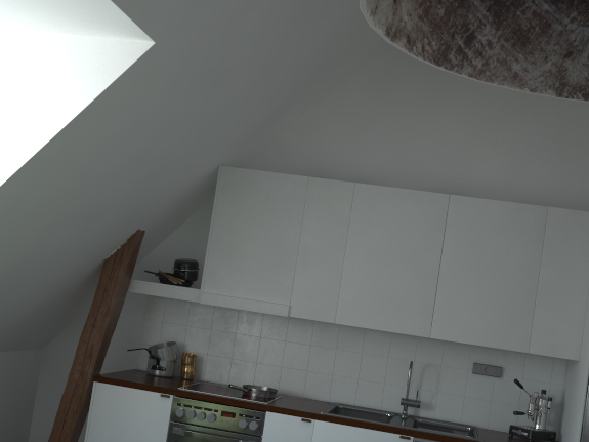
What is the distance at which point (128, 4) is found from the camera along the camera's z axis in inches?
140

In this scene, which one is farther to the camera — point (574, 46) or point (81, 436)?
point (81, 436)

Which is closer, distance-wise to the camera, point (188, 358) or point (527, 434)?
point (527, 434)

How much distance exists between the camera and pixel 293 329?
6.22 meters

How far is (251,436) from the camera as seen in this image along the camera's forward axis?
545cm

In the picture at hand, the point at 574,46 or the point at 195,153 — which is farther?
the point at 195,153

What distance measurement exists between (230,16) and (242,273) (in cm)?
203

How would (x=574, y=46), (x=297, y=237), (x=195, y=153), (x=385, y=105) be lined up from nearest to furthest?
(x=574, y=46) → (x=195, y=153) → (x=297, y=237) → (x=385, y=105)

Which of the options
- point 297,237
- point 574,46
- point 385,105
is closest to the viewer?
point 574,46

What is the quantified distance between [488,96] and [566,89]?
488cm

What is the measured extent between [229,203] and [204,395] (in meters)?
1.25

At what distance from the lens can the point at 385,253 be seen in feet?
18.7

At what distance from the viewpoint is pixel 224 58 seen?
463 centimetres

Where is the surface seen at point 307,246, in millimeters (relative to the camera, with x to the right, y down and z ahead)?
(85, 164, 5802)

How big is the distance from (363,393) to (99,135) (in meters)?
2.74

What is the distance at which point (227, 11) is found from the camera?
422 centimetres

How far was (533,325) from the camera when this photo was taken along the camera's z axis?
18.1 ft

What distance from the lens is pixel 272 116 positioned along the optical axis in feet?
19.4

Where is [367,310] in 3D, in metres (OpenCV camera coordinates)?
(0.46, 0.56, 5.70)

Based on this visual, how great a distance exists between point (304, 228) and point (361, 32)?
50.9 inches

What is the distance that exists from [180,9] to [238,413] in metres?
2.61

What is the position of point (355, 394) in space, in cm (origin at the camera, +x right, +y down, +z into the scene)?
(42, 117, 611)

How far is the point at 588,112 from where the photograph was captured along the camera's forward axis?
606 cm
